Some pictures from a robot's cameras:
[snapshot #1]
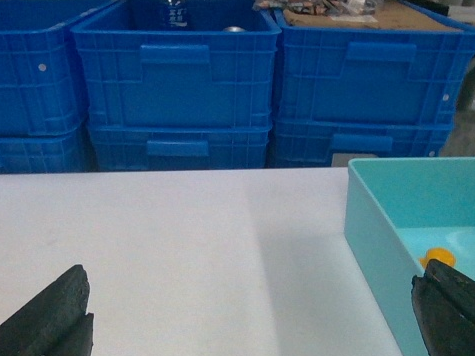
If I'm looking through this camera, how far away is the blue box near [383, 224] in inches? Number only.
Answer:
15.0
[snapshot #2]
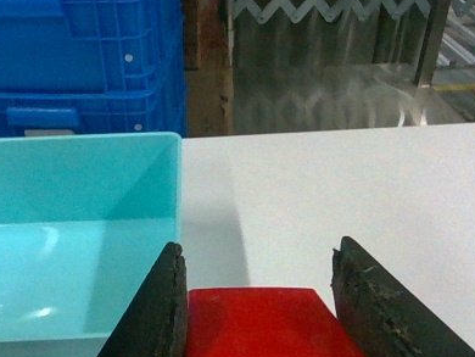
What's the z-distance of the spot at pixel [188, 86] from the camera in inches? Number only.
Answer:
43.8
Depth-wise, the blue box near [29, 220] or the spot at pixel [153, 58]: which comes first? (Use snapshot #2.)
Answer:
blue box near [29, 220]
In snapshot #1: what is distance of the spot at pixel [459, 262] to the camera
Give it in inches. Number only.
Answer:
18.6
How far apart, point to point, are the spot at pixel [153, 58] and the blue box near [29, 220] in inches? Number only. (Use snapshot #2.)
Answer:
11.9
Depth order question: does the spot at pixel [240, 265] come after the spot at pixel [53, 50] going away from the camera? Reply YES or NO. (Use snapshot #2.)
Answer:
NO
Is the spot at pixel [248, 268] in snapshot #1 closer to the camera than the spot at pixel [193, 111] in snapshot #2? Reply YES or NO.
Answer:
YES
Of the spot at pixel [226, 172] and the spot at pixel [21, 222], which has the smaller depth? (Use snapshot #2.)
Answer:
spot at pixel [21, 222]
